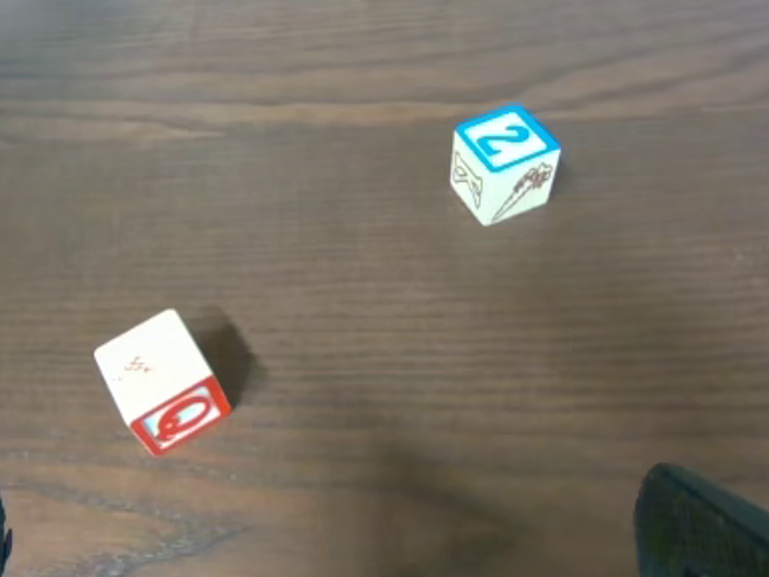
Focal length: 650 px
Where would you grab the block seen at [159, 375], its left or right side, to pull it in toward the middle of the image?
Right
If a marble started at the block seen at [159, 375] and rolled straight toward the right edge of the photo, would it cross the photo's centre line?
Yes
